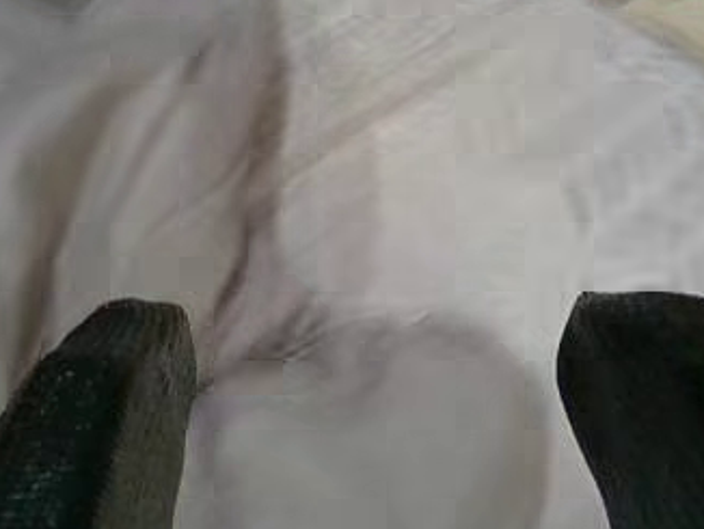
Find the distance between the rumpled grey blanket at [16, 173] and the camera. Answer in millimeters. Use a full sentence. The depth of the rumpled grey blanket at [16, 173] is 329 millimeters.
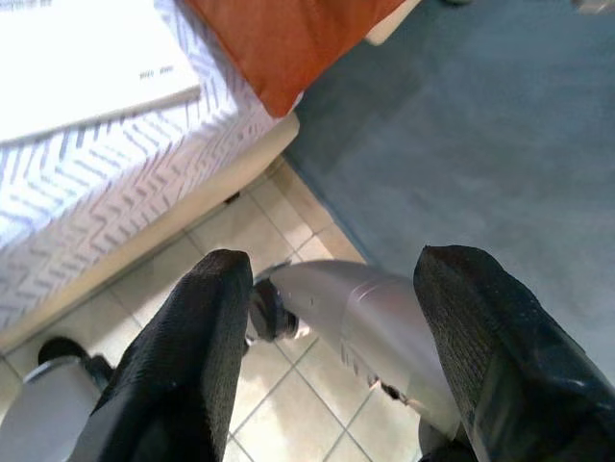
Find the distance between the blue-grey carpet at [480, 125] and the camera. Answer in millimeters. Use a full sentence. The depth of the blue-grey carpet at [480, 125] is 599 millimeters.
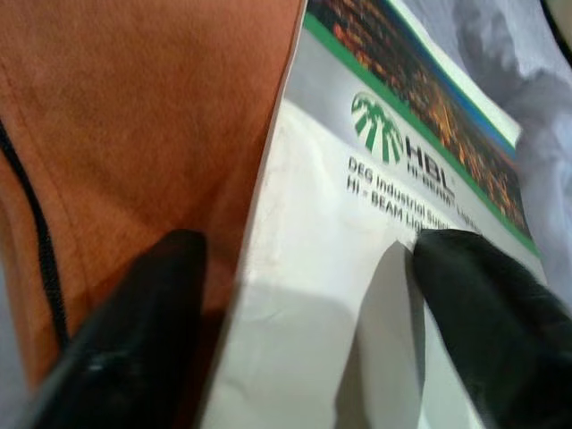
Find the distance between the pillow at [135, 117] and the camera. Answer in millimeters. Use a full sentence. The depth of the pillow at [135, 117] is 101 millimeters.
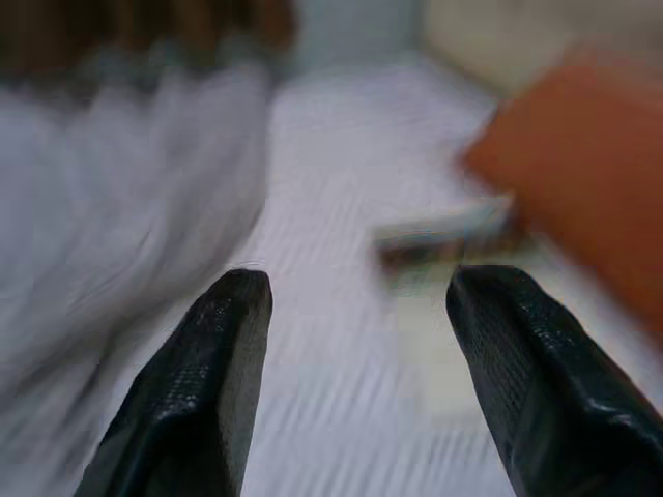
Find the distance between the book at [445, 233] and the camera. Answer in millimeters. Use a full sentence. The depth of the book at [445, 233] is 536 millimeters.
